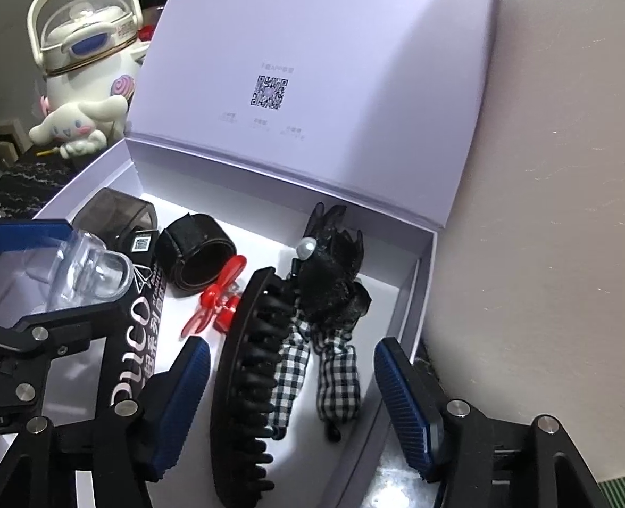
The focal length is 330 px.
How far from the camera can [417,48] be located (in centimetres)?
14.2

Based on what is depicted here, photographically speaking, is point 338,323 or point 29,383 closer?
point 29,383

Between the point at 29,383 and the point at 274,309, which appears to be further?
the point at 274,309

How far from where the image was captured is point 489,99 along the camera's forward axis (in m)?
0.132

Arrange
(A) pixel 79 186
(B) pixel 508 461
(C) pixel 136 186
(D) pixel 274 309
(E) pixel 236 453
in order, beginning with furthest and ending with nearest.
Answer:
(C) pixel 136 186, (A) pixel 79 186, (D) pixel 274 309, (E) pixel 236 453, (B) pixel 508 461

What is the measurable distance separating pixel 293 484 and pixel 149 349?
0.332ft

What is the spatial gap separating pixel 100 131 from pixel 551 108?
0.871 feet

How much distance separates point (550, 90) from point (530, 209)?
49mm

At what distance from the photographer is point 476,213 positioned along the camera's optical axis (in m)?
0.143

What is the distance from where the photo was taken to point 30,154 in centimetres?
28.9

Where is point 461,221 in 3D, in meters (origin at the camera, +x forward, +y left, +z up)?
(0.152, -0.075, 0.016)

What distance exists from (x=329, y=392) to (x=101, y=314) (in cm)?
11.0

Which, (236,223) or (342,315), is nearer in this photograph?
(342,315)

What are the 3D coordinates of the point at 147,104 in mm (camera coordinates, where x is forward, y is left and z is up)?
(191, 113, 105)

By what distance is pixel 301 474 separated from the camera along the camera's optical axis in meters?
0.133

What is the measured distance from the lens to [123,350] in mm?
136

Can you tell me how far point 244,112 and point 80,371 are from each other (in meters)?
0.182

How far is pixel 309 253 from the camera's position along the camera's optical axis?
15.0cm

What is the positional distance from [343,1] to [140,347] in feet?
0.716

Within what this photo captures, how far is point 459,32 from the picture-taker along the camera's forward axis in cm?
13.3

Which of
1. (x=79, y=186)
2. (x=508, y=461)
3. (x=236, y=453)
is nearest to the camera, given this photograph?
(x=508, y=461)

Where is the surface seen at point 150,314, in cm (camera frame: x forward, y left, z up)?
(16.0, 8.8, -3.3)

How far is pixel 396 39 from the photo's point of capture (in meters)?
0.144
